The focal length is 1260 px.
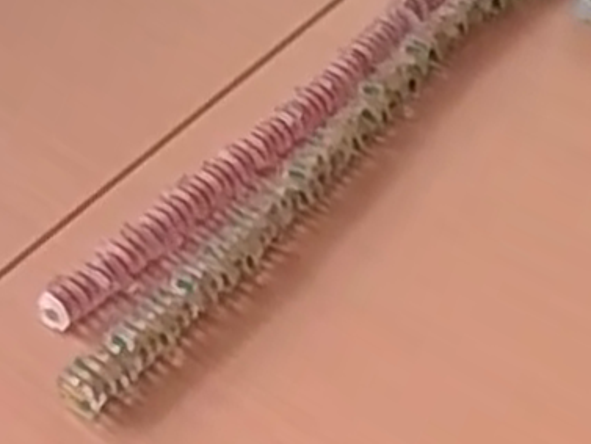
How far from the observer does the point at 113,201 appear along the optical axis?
42.7cm

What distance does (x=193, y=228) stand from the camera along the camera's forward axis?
0.409 metres

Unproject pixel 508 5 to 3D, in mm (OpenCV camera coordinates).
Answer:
(82, -83, 483)

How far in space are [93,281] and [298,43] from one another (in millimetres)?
143

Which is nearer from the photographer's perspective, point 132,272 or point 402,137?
point 132,272

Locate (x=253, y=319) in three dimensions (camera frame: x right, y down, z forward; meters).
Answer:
(-0.013, 0.030, 0.393)

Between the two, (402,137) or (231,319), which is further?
(402,137)

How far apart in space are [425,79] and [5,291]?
17.1 cm

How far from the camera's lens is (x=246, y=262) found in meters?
0.398

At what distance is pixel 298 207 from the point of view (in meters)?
0.413

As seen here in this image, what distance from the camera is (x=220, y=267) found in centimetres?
39.1

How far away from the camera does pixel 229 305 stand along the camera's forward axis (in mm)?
391

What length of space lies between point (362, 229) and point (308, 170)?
27 mm

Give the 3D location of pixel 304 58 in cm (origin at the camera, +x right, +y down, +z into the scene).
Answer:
(0.4, -6.2, 47.9)

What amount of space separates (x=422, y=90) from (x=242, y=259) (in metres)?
0.107

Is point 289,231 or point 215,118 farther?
point 215,118

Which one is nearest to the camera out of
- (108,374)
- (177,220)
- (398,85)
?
(108,374)

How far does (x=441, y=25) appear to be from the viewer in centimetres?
46.1

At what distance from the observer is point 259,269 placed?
40.1 cm

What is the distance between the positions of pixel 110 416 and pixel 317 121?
0.437ft

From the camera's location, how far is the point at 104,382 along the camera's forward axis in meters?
0.365

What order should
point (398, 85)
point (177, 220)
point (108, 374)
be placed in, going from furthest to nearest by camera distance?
point (398, 85)
point (177, 220)
point (108, 374)

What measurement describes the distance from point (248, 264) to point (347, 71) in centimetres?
9.3
